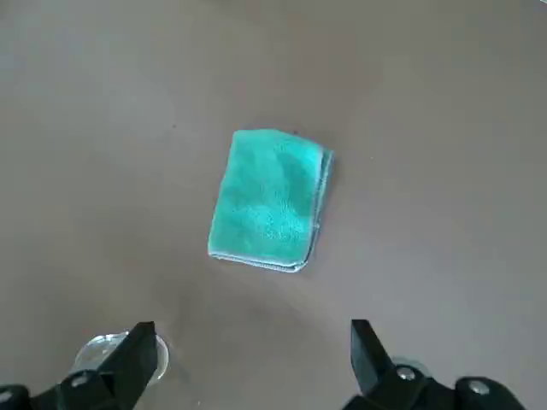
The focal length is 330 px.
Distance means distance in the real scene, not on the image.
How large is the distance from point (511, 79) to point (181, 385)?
48.3 cm

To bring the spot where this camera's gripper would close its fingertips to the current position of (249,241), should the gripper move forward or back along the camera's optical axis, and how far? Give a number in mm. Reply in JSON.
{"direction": "forward", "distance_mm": 199}

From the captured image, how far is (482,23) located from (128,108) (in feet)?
1.473

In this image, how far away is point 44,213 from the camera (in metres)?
0.415

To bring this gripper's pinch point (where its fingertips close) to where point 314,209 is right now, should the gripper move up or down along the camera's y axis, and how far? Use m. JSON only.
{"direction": "up", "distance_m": 0.051}

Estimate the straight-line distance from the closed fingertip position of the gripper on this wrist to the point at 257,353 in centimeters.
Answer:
20.1

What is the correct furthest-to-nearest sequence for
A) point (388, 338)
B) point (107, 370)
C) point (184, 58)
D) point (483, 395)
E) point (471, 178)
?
point (184, 58) > point (471, 178) > point (388, 338) > point (107, 370) > point (483, 395)

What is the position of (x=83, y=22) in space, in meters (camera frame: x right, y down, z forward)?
(-0.286, -0.275, 0.491)

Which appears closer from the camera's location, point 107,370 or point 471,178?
point 107,370

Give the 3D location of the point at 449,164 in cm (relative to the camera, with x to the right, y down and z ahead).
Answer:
(18.6, -4.5, 35.1)

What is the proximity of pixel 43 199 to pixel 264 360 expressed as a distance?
0.343 m

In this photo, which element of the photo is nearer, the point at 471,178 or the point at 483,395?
the point at 483,395

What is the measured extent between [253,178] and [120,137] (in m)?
0.195

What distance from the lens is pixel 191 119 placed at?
1.365 feet

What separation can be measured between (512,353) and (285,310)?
21.2cm

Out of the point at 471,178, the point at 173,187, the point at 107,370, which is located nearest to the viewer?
the point at 107,370

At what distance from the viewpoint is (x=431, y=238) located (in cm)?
33.5

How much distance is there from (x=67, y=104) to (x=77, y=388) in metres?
0.473

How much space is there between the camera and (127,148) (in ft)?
1.380

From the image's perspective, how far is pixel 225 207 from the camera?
0.366 metres

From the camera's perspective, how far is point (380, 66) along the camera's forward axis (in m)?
0.393

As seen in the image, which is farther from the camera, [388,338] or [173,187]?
[173,187]

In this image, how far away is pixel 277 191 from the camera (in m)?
0.357

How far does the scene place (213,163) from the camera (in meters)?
0.395

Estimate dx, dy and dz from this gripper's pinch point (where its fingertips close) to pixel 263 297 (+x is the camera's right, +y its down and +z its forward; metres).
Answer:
(-0.003, 0.041, 0.191)

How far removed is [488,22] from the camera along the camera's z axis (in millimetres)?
385

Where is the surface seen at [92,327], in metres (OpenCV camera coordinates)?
(-0.203, 0.136, 0.367)
